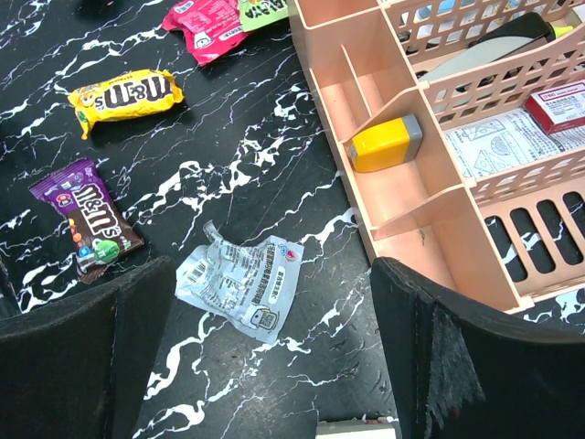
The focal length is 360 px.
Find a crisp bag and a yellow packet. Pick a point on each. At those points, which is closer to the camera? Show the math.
Crisp bag: at (242, 283), depth ≈ 28.9 cm
Yellow packet: at (144, 91), depth ≈ 36.6 cm
Depths: 28.9 < 36.6
Closer: crisp bag
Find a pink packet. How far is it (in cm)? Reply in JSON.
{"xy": [210, 25], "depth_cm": 39.4}
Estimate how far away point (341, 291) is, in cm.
30.8
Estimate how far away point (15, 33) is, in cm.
44.1
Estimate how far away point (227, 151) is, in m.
0.360
